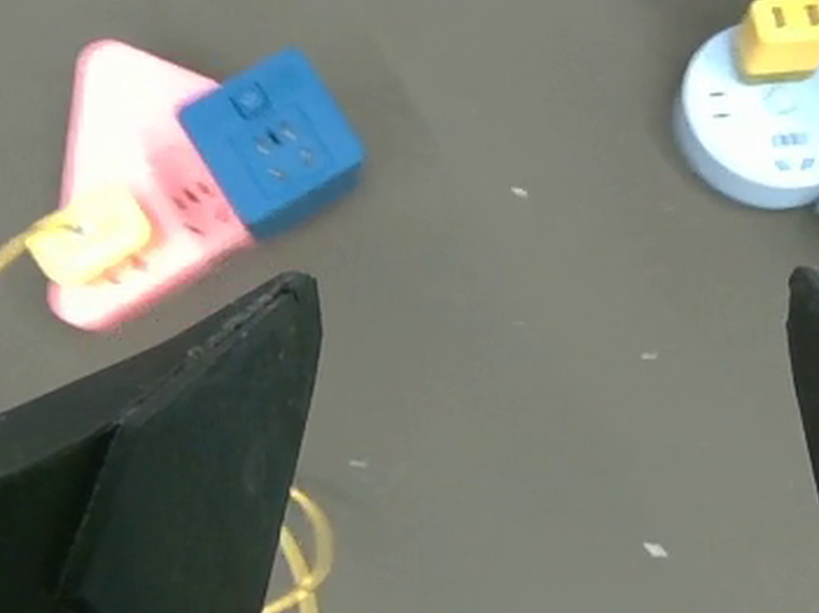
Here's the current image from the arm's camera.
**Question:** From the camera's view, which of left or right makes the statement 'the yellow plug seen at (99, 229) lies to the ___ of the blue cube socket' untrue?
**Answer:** right

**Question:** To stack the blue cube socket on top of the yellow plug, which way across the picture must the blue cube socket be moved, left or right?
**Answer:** left

